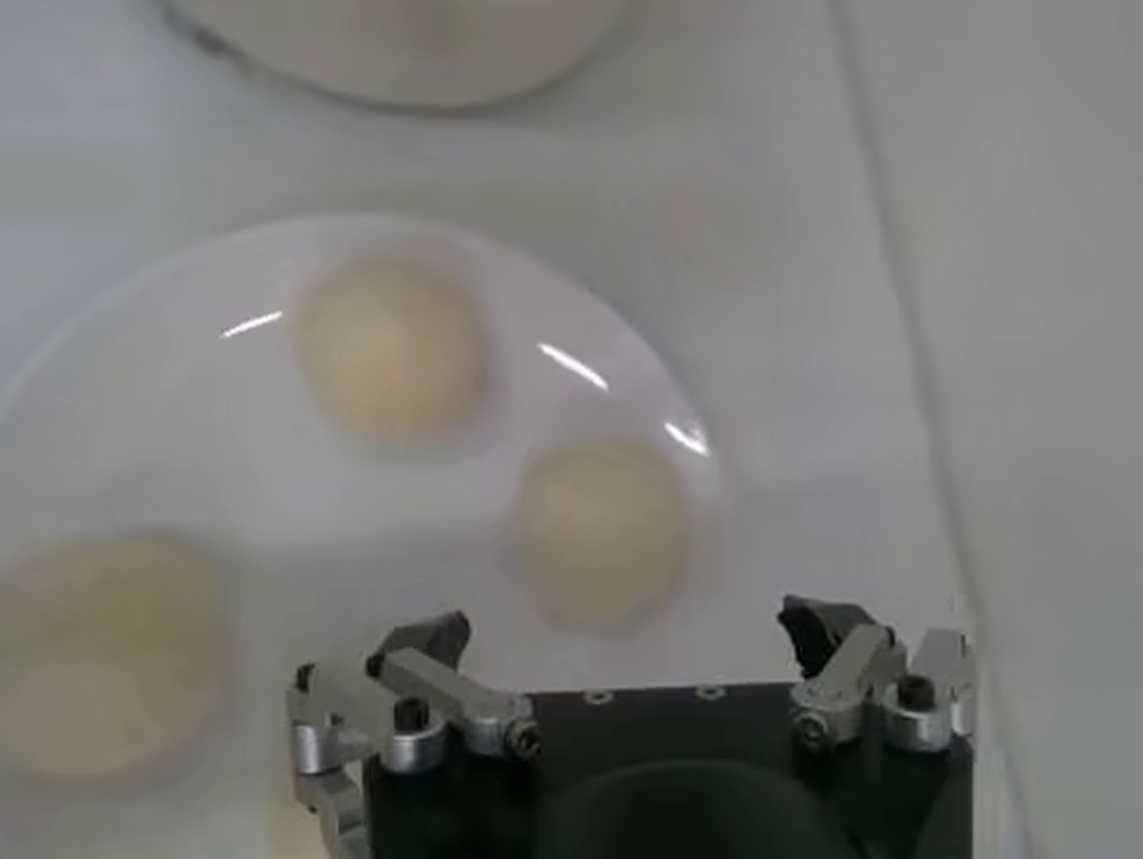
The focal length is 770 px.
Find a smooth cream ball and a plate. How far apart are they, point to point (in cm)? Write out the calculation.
Smooth cream ball: at (85, 654), depth ~ 27.9 cm
Plate: at (157, 425), depth ~ 30.4 cm
Difference across the image ~ 8.5 cm
Depth difference = 30.4 - 27.9 = 2.5 cm
Distance = sqrt(difference across the image**2 + depth difference**2) = sqrt(8.5**2 + 2.5**2) = 8.9 cm
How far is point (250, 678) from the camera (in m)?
0.297
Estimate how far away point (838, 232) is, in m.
0.474
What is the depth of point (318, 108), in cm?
36.2
